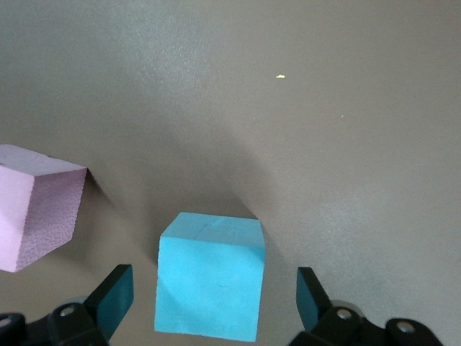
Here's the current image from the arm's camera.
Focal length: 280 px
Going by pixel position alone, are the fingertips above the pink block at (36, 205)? No
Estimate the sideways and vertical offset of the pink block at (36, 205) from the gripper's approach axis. Left 107 mm, then up 44 mm
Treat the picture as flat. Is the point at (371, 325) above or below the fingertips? Below
